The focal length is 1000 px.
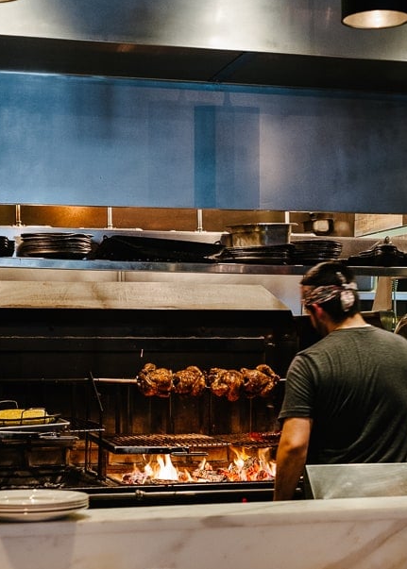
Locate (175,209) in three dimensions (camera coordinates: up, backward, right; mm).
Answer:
(354, -4720, -133)

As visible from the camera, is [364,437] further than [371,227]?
No

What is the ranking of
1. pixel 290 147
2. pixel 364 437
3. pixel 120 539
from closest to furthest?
pixel 120 539, pixel 364 437, pixel 290 147

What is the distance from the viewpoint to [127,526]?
2.49m

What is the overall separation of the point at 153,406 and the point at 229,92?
1663mm

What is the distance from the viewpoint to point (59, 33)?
3793 mm

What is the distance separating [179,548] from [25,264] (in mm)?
1854

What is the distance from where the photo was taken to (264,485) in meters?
4.38

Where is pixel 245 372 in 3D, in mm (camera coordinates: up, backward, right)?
(-435, -4941, 210)

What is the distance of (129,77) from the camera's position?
4315 mm

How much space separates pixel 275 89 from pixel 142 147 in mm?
682

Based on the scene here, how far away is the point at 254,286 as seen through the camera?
5.35 meters

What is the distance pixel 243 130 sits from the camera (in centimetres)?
445

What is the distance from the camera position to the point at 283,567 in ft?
8.49

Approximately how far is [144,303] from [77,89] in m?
1.19

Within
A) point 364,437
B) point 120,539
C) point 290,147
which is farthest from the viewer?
point 290,147

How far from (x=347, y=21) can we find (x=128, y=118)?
1.83 meters

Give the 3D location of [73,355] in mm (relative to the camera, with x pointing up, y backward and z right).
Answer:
(-348, -4908, -640)

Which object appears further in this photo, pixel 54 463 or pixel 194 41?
pixel 54 463

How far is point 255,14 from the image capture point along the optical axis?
4.02 m

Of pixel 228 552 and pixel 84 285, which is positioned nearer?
pixel 228 552

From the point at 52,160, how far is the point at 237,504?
6.44ft

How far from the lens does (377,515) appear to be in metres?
2.67
